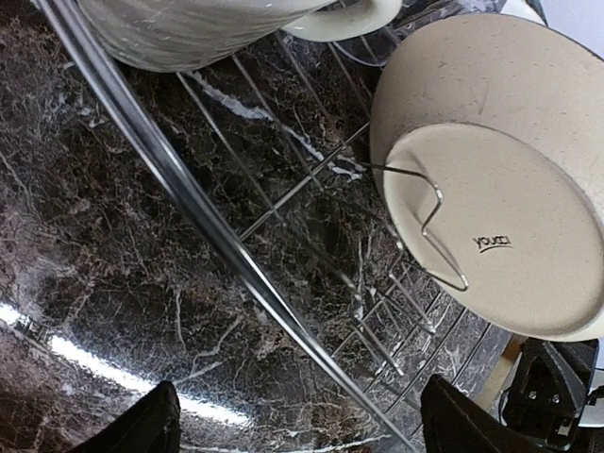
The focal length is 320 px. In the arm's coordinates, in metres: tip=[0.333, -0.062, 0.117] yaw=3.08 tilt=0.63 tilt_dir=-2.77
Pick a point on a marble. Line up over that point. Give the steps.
Marble: pixel (118, 301)
Spot straight below the gripper: (198, 297)
Error right in the picture: about -0.047 m
Error up in the picture: about 0.005 m
Picture right, in the arm's axes = (cos(yaw), sin(yaw)) = (cos(3.08), sin(3.08)) = (-0.998, 0.062)
Picture up, in the arm's axes = (-sin(yaw), cos(yaw)) = (-0.062, -0.998)
Move = error right * picture right + error up * picture up = -0.047 * (-0.998, 0.062) + 0.005 * (-0.062, -0.998) = (0.047, -0.008) m
New position = tip + move = (0.333, -0.062) + (0.047, -0.008) = (0.380, -0.070) m
Length of the move = sqrt(0.047^2 + (-0.008)^2) = 0.048 m
Lined up before moving (within 0.02 m)? 0.048 >= 0.02, so no
